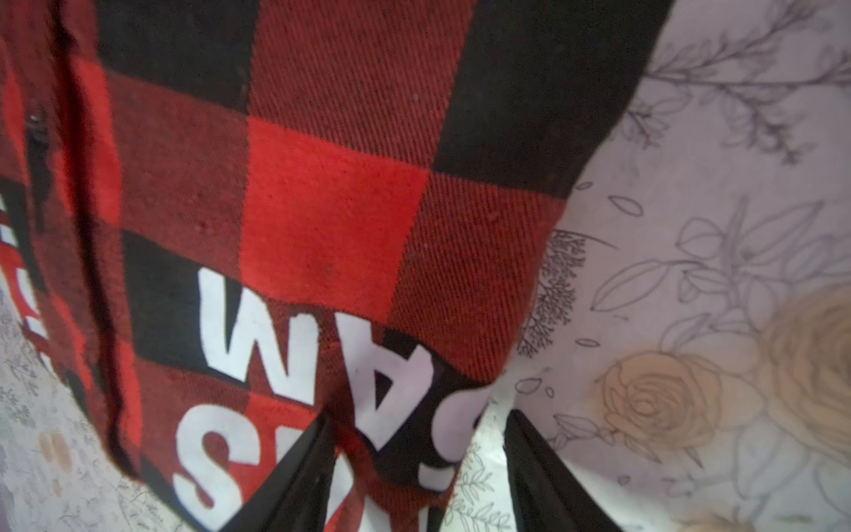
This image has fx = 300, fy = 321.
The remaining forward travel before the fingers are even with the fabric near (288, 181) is 0.9 centimetres.
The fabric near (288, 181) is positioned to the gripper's left.
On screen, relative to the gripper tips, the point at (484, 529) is lower.
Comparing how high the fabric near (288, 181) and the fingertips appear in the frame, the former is higher.
